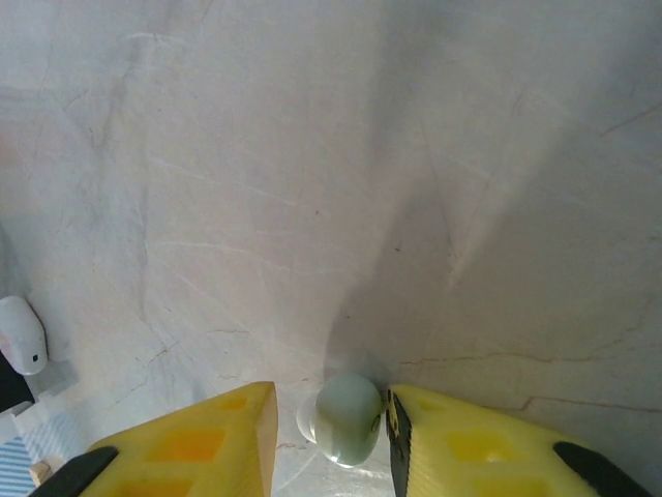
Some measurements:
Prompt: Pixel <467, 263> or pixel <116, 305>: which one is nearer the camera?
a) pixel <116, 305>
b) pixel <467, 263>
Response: b

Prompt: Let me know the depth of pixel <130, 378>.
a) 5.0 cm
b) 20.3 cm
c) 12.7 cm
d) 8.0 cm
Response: b

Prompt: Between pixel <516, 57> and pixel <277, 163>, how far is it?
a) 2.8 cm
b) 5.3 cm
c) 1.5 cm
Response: b

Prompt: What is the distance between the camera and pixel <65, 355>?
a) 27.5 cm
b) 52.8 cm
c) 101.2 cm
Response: a

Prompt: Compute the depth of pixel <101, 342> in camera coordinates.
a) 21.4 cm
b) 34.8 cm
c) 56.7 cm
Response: a

